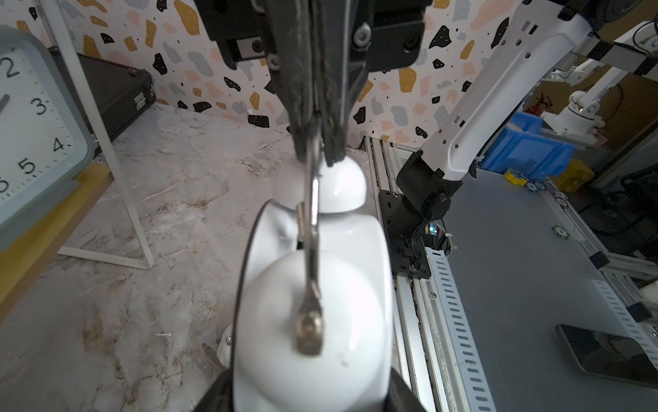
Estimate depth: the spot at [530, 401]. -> The depth is 14.6 in.
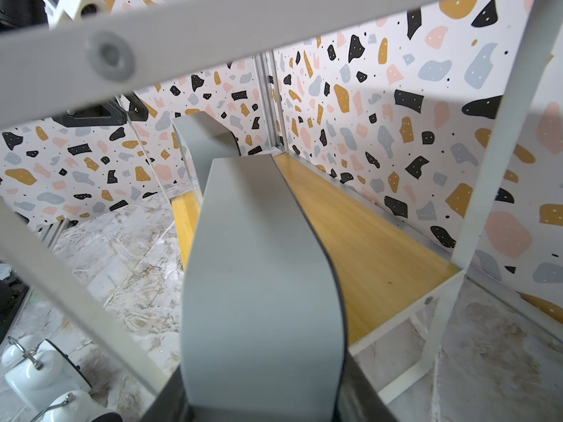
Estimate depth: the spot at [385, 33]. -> The depth is 15.1 in.
